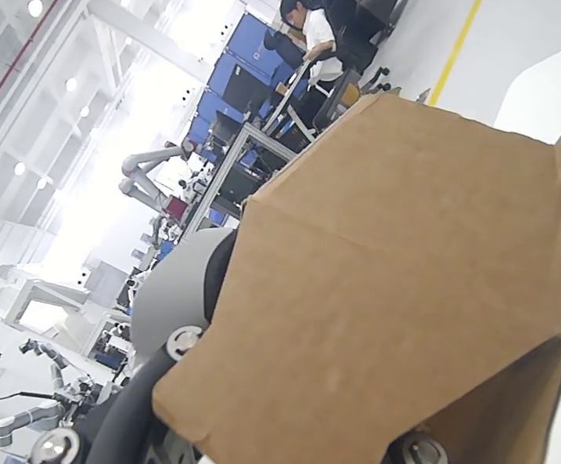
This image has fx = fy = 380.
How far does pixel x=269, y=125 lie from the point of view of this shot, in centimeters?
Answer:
326 centimeters or so.
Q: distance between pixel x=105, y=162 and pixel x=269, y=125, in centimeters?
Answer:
It comes to 647 centimeters.
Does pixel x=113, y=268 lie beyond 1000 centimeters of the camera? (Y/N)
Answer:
N
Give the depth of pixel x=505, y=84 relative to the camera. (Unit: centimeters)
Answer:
Maybe 188 centimeters.
